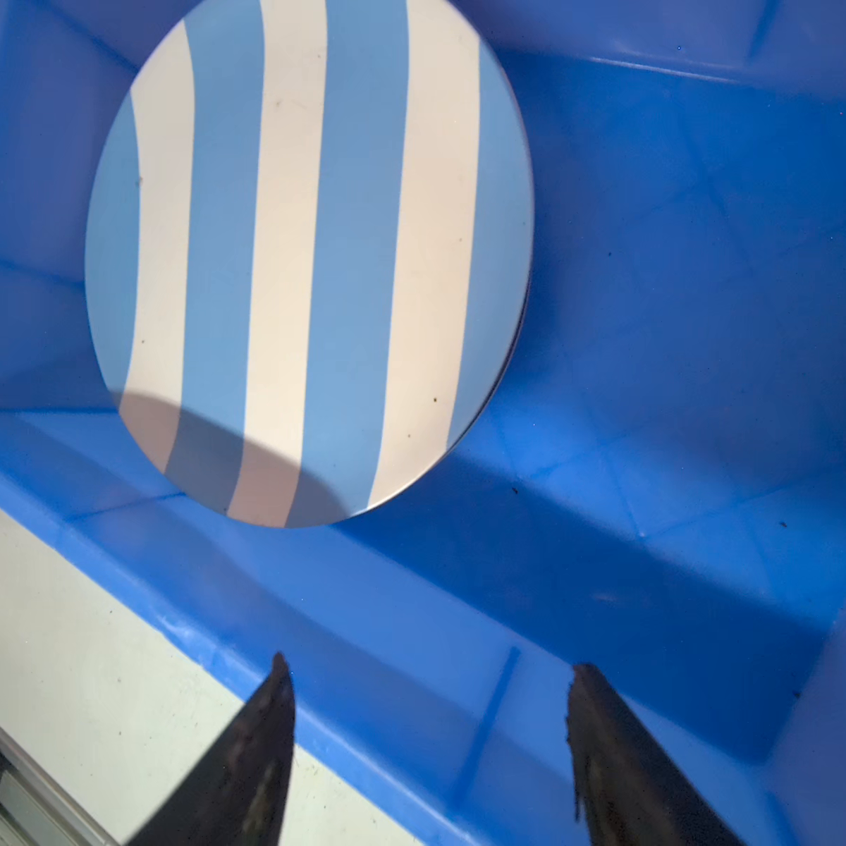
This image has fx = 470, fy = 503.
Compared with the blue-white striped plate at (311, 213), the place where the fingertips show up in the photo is lower.
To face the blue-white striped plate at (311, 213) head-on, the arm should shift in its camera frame up.
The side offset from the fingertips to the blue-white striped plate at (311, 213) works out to 44 mm left.
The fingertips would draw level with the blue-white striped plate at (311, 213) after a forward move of 138 mm.
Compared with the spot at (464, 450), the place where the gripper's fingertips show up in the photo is lower.
